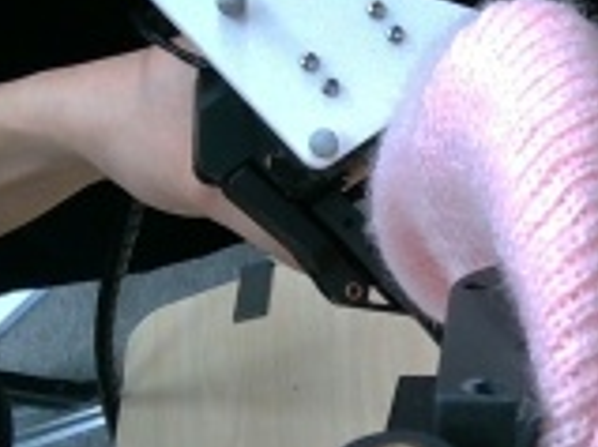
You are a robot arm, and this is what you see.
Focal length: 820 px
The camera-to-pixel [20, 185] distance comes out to 332 mm.
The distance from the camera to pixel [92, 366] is 1616 mm.
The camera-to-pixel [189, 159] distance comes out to 271 mm.
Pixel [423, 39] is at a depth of 192 mm.
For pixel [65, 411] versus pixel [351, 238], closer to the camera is pixel [351, 238].
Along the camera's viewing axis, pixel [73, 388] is 1533 mm out.
